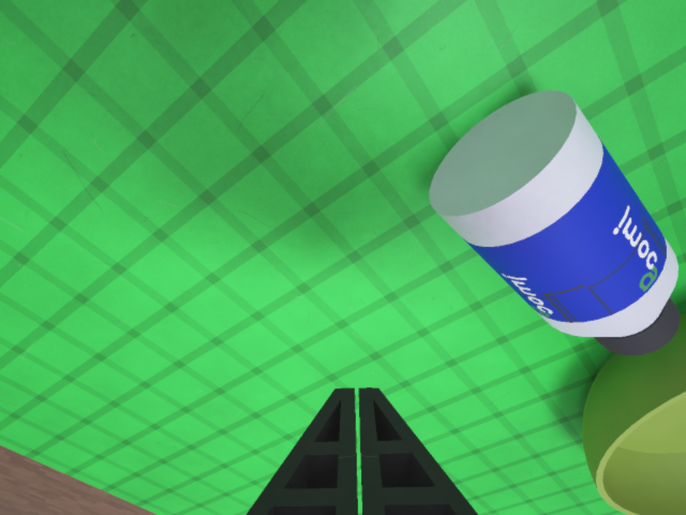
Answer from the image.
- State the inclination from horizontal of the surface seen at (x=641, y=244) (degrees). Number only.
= 39
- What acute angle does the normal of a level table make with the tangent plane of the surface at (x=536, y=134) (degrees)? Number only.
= 0
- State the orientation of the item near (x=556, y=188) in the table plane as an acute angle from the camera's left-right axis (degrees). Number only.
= 45
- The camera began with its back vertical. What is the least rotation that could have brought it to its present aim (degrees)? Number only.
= 55
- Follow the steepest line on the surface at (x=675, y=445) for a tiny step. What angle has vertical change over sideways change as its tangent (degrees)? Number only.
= 0
